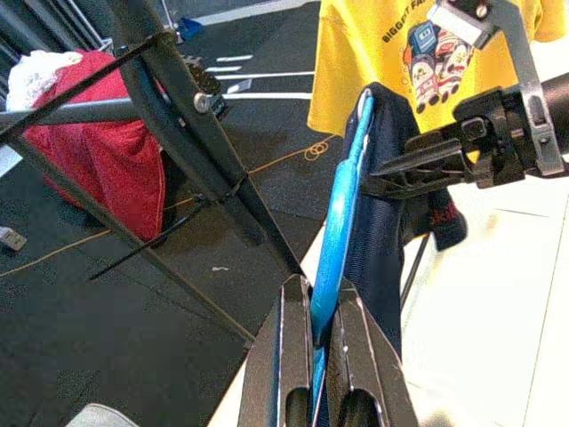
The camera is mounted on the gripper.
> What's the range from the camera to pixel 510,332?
The camera is 0.851 m from pixel 510,332.
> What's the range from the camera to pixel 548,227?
The camera is 0.973 m from pixel 548,227.
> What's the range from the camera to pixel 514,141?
The camera is 0.208 m from pixel 514,141.
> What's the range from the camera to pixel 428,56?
The camera is 0.641 m from pixel 428,56.
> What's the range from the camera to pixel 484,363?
The camera is 0.831 m from pixel 484,363.
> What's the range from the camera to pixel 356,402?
The camera is 0.066 m from pixel 356,402.
